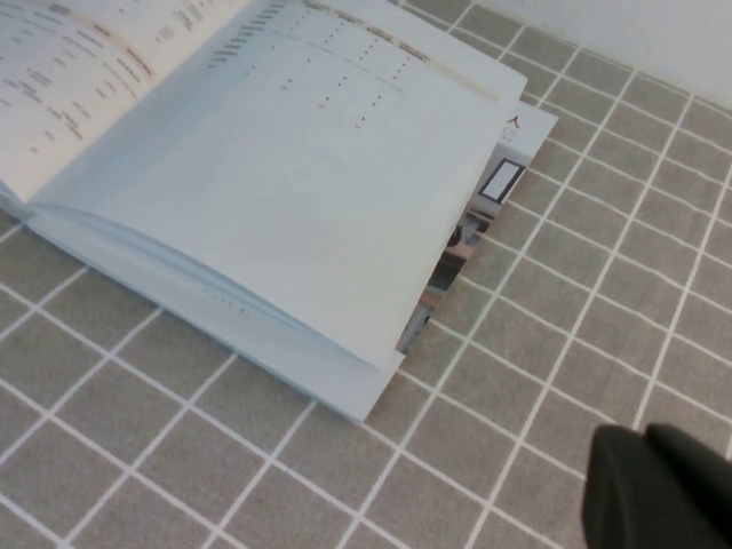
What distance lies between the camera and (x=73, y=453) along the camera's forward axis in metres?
0.316

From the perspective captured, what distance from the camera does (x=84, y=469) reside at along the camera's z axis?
31.3cm

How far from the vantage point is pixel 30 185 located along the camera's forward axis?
1.233 ft

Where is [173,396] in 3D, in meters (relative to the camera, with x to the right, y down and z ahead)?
(-0.092, 0.052, 0.338)

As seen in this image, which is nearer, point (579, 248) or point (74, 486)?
point (74, 486)

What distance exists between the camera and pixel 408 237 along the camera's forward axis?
40.0cm

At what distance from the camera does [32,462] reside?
31.1 cm

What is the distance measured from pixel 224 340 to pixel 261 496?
0.264ft

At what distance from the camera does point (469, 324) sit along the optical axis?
38.6 centimetres

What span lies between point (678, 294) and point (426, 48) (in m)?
0.235

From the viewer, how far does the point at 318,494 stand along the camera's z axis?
12.66 inches

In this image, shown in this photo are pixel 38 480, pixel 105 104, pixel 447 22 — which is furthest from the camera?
pixel 447 22

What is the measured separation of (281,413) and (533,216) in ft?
0.677

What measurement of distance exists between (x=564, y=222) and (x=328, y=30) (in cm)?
20.6

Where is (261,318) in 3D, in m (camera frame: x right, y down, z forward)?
(-0.053, 0.015, 0.359)

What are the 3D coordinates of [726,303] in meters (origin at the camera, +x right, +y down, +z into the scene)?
(0.219, 0.008, 0.422)

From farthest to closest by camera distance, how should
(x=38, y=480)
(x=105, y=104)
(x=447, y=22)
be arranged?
(x=447, y=22) > (x=105, y=104) > (x=38, y=480)

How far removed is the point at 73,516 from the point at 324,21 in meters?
0.350

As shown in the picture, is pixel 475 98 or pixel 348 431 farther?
pixel 475 98

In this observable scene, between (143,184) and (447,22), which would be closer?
(143,184)

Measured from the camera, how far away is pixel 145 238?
1.202ft

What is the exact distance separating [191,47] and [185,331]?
0.205m

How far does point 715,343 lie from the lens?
40.4 centimetres
